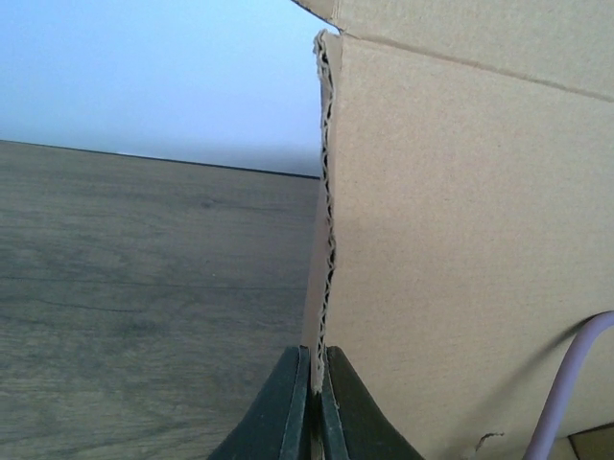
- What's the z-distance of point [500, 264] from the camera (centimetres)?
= 15.2
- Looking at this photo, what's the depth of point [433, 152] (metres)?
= 0.115
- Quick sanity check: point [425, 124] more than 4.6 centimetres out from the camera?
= yes
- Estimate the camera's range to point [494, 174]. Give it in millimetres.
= 128
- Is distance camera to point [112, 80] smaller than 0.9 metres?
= yes
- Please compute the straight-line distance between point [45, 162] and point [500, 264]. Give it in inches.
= 20.8
